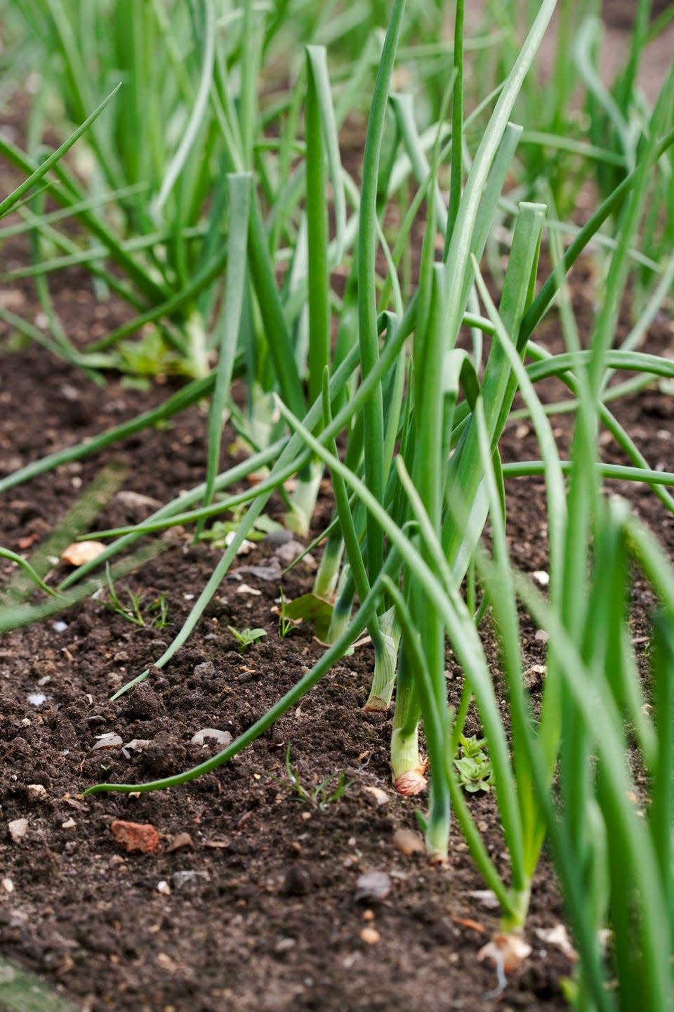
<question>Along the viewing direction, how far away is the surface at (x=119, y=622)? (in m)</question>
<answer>1.009m or so.</answer>
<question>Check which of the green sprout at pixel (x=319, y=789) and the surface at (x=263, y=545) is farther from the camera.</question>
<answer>The surface at (x=263, y=545), I'd say.</answer>
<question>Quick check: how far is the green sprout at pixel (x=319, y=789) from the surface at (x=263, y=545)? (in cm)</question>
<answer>About 27.8cm.</answer>
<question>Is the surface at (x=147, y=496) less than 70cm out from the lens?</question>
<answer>no</answer>
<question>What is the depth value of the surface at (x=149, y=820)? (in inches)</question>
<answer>33.2in, roughly.</answer>
